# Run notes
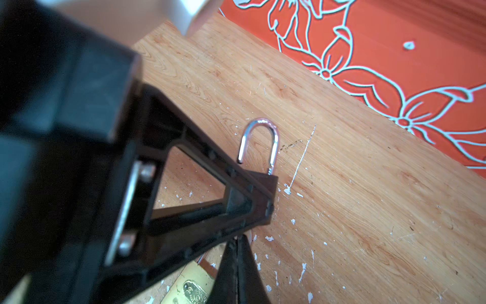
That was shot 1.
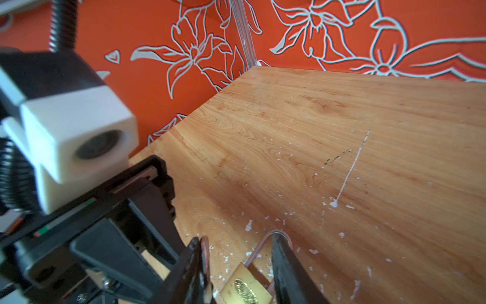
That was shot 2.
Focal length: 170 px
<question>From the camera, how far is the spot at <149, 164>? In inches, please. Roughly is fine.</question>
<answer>Approx. 6 inches</answer>
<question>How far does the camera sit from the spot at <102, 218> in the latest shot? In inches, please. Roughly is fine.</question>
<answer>Approx. 4 inches</answer>
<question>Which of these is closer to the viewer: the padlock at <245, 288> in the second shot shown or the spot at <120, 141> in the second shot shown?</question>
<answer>The spot at <120, 141> in the second shot shown</answer>
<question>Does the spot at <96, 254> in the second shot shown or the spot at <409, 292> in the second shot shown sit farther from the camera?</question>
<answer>The spot at <409, 292> in the second shot shown</answer>
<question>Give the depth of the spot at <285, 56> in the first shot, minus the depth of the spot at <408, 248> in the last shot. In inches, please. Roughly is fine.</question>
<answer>12 inches</answer>
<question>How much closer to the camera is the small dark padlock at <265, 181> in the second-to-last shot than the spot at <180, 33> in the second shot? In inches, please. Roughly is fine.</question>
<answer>20 inches</answer>
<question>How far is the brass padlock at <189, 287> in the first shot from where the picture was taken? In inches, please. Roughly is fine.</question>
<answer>Approx. 7 inches</answer>
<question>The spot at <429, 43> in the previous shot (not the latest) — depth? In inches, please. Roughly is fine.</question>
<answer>Approx. 14 inches</answer>
